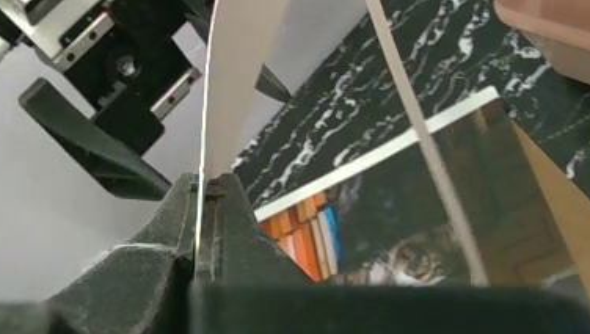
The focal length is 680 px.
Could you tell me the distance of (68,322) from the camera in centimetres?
4.1

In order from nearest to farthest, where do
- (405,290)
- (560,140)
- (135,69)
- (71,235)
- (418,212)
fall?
(405,290) → (135,69) → (560,140) → (418,212) → (71,235)

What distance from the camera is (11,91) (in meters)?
0.75

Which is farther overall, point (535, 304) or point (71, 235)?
point (71, 235)

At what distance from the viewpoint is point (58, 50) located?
1.319ft

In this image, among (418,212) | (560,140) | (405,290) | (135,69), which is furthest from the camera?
(418,212)

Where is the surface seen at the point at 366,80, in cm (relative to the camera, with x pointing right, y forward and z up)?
(8.6, 84.0, 10.7)

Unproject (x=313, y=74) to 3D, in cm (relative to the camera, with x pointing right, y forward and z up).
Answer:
(2.3, 91.3, 12.5)

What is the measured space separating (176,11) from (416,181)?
37.0 cm

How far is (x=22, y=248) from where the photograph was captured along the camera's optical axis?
85.3 centimetres

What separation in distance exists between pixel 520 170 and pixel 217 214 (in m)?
0.58

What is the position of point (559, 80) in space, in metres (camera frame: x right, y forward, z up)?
(0.256, 0.677, 0.085)

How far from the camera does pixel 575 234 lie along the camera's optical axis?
0.59 m

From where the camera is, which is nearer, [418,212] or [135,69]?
[135,69]

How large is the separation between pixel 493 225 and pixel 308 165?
0.25 metres

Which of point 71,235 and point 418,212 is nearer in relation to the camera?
point 418,212

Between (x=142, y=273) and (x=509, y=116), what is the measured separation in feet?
2.12

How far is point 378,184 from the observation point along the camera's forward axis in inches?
29.34

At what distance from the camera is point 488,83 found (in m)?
0.72

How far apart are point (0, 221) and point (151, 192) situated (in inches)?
19.00

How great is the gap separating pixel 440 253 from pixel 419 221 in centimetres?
4.2

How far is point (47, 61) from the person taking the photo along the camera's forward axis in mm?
417

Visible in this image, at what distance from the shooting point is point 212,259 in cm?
9.4
